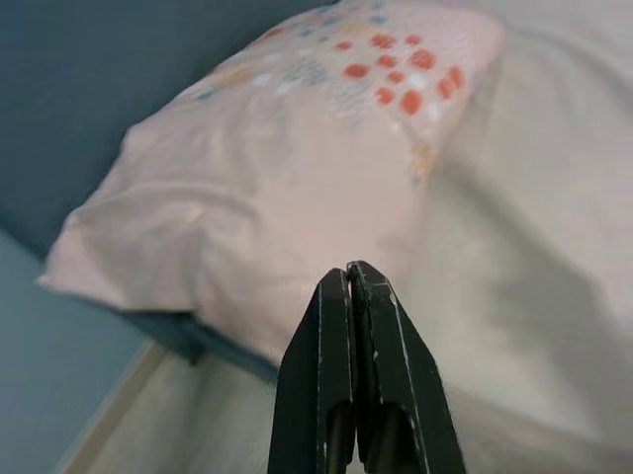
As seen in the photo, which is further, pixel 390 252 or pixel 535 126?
pixel 535 126

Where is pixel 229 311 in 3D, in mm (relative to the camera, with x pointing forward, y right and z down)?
(362, -81, 68)

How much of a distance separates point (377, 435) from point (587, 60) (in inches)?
27.56

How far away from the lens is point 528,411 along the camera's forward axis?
1.118 ft

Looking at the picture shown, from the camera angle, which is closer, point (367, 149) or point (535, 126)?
point (367, 149)

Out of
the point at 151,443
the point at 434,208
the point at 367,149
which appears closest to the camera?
the point at 367,149

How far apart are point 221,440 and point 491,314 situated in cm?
62.1

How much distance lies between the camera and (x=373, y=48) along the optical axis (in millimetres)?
483

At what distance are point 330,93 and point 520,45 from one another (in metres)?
0.393

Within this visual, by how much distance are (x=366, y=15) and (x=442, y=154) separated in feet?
0.744

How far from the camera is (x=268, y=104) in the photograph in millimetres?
434

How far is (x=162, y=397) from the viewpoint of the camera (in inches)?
32.38

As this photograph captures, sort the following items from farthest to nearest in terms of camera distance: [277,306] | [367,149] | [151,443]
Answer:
[151,443]
[367,149]
[277,306]

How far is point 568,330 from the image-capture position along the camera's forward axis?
1.187ft

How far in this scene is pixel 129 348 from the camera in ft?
2.538

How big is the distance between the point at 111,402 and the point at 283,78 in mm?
696

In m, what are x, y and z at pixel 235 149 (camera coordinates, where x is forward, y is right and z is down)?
(0.399, -0.084, -0.085)

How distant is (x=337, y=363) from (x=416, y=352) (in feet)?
0.049

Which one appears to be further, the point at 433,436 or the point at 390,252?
the point at 390,252

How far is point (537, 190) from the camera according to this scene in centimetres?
45.6

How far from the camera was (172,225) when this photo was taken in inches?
14.64

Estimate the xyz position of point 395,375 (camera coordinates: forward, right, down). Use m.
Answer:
(0.068, 0.013, 0.024)

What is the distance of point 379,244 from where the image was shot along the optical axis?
36.7 centimetres
